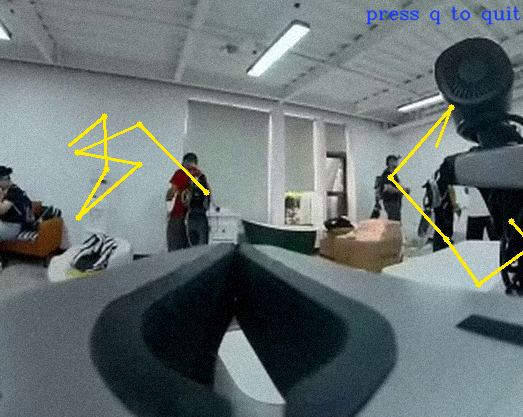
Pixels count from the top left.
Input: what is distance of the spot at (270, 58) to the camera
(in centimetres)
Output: Approx. 231cm
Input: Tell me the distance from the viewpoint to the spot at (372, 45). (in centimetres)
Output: Approx. 225cm
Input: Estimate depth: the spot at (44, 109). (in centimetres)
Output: Approx. 251cm
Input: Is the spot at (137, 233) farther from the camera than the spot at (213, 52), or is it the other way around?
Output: The spot at (137, 233)
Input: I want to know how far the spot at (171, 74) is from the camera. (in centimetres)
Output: Approx. 304cm
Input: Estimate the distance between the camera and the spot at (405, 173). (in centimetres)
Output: Approx. 526cm
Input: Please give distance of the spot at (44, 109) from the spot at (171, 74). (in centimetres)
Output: Approx. 191cm
